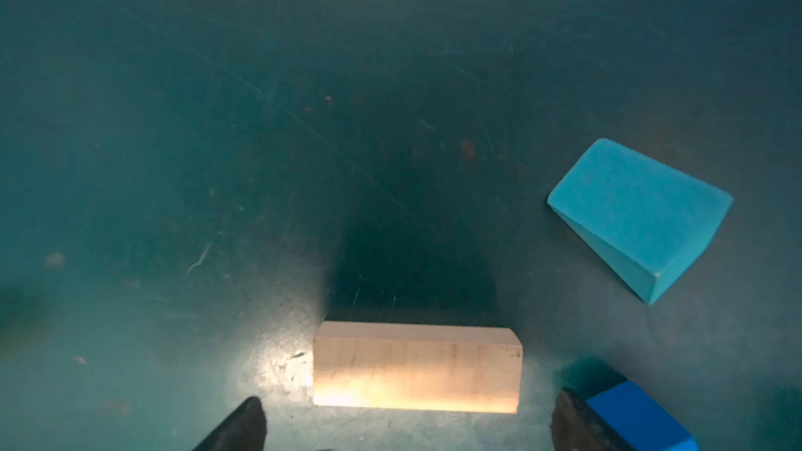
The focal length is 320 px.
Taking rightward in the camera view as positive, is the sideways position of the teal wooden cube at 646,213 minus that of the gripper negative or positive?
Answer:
Positive.
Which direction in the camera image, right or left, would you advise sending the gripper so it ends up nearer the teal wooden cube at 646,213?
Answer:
Right.
